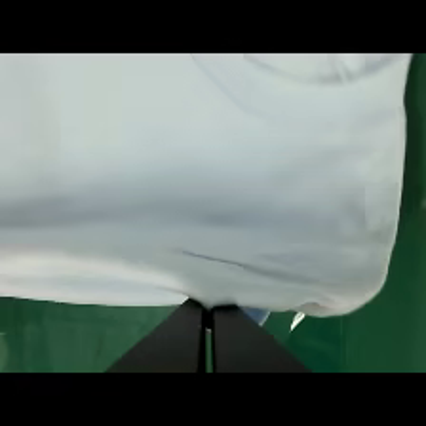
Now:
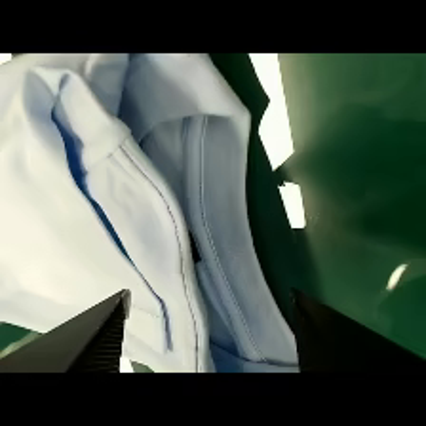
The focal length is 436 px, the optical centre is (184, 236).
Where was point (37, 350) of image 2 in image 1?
on the gripper
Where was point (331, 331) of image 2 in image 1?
on the gripper
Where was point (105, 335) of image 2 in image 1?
on the gripper
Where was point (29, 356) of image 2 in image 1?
on the gripper
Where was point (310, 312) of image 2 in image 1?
on the gripper
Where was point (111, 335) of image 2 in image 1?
on the gripper
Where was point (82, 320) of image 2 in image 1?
on the gripper
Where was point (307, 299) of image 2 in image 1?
on the gripper
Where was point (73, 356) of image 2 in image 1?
on the gripper
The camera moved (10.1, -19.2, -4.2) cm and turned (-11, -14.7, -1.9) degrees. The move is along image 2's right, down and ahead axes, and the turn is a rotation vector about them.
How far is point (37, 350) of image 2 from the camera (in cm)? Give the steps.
In image 1: it moves with the camera, so can't triangulate
Estimated depth ≈ 11.4 cm
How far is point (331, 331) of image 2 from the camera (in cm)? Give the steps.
In image 1: it moves with the camera, so can't triangulate
Estimated depth ≈ 13.2 cm
